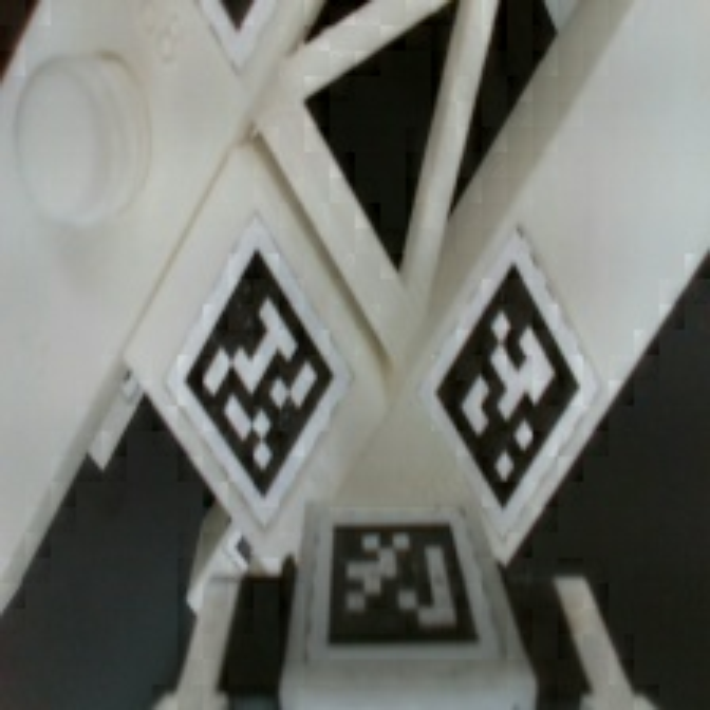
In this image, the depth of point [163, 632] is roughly 0.210 m.
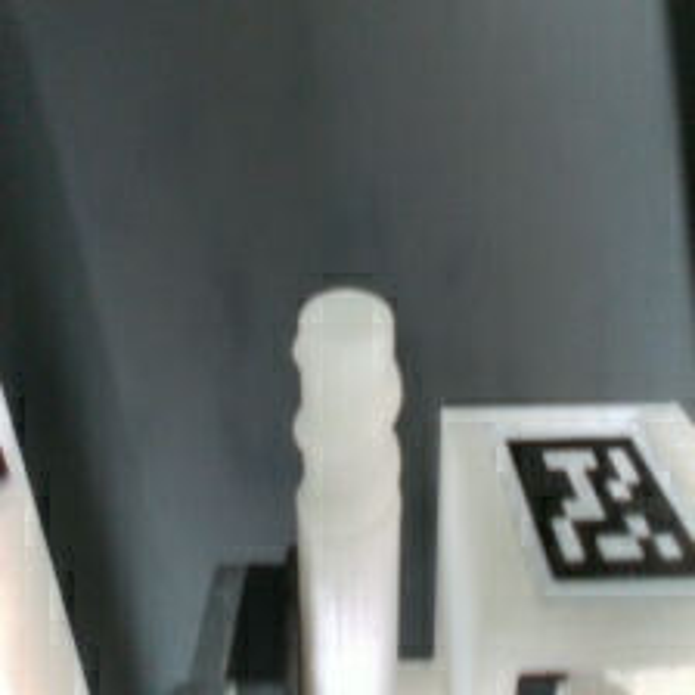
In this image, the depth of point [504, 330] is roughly 0.160 m.
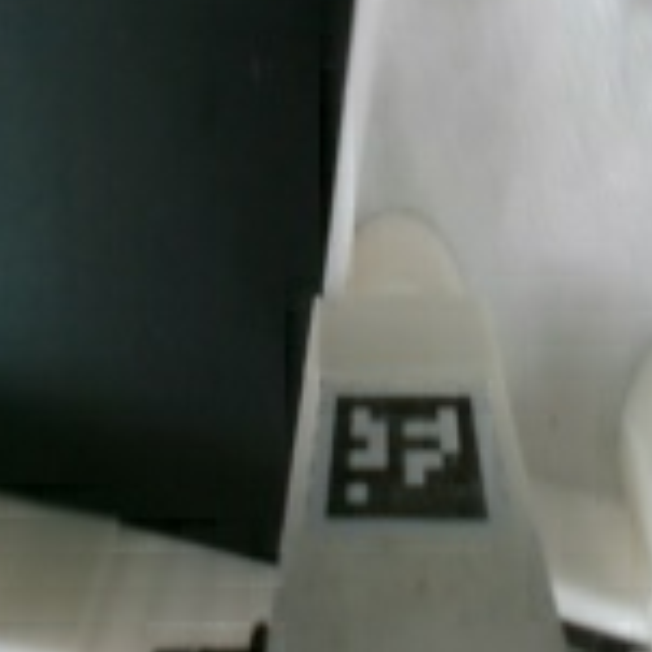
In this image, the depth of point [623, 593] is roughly 0.136 m.
